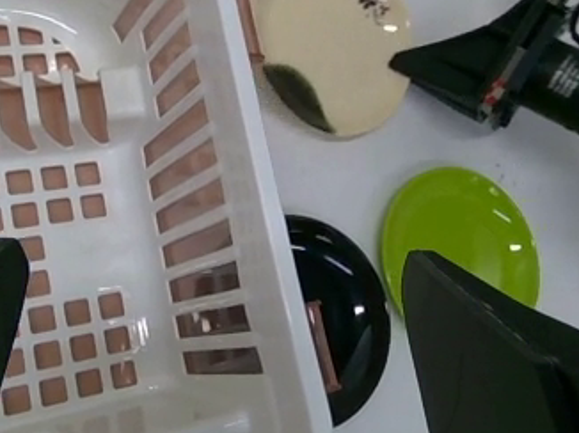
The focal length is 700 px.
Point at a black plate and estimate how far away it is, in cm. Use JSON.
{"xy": [354, 283], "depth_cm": 50.8}
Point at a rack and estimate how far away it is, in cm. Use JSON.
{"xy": [205, 103], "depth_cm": 36.7}
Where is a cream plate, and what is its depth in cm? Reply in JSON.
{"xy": [331, 34], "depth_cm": 55.2}
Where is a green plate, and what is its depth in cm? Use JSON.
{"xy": [460, 236], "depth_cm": 56.6}
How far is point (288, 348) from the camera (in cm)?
32.0
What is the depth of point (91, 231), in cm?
45.1
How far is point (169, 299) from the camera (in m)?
0.44
